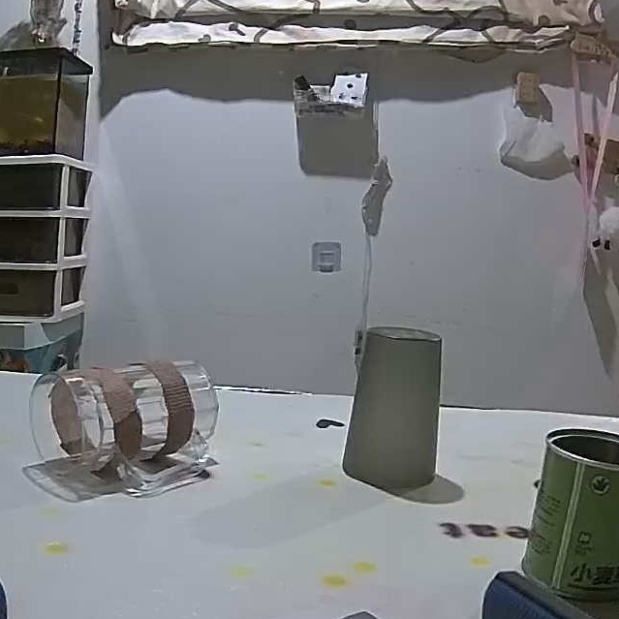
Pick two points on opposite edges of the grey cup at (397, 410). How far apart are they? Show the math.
Real span ≈ 7.1 cm
Opposite edges: (352, 406), (440, 414)
Apparent span = √((440 - 352)² + (414 - 406)²) = 88 px
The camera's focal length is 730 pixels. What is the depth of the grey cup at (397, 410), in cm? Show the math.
Depth = focal length · real span / apparent span = 730 · 7.1 / 88 = 58.9 cm
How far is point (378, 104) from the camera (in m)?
1.308
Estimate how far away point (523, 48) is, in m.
1.221
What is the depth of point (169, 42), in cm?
127.3
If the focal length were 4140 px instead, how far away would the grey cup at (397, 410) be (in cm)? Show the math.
Depth = focal length · real span / apparent span = 4140 · 7.1 / 88 = 334.0 cm
